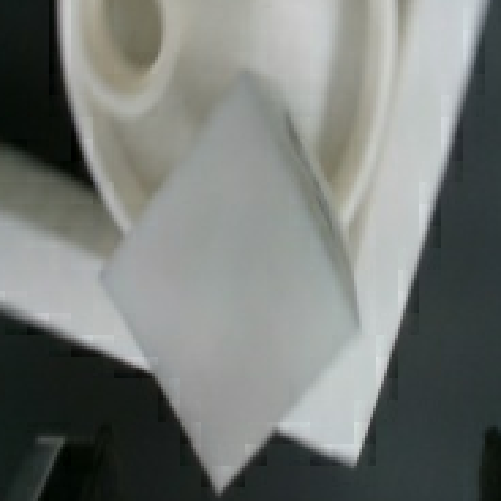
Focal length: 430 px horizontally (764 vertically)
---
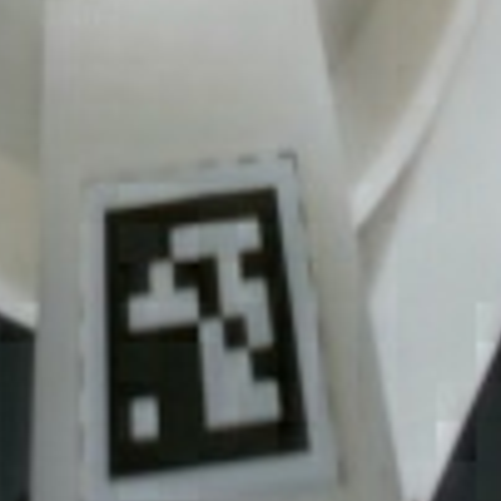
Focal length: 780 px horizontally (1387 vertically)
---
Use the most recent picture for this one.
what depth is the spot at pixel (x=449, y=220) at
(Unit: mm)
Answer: 121 mm.
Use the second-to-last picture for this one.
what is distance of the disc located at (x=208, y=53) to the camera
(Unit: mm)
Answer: 155 mm.
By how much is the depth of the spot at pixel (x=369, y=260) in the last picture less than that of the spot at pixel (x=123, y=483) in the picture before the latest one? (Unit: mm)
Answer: 79 mm.
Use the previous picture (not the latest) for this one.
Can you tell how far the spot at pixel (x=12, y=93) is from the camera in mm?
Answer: 164 mm.
